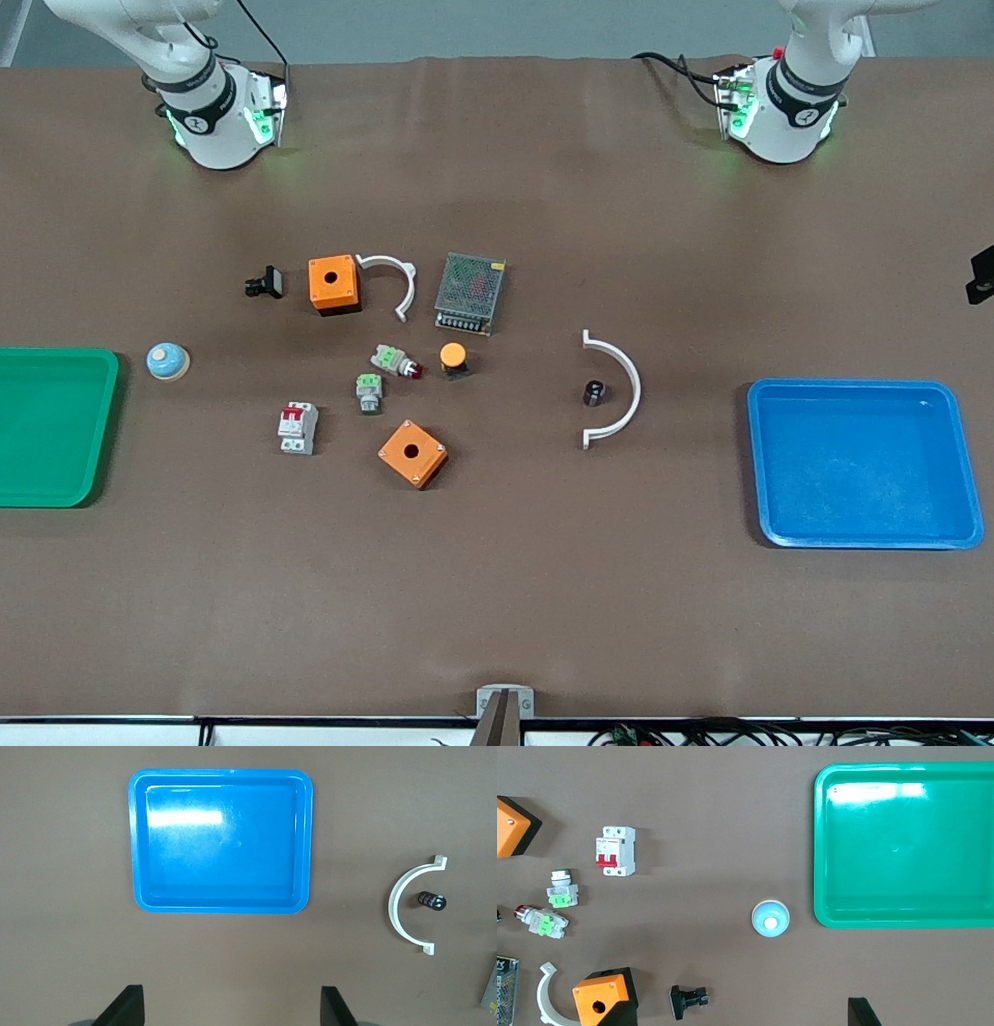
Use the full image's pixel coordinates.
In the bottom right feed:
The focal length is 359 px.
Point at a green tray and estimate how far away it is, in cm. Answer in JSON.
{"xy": [920, 918], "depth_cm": 58.9}
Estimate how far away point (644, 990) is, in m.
0.64
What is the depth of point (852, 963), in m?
0.62
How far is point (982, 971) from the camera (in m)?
0.62
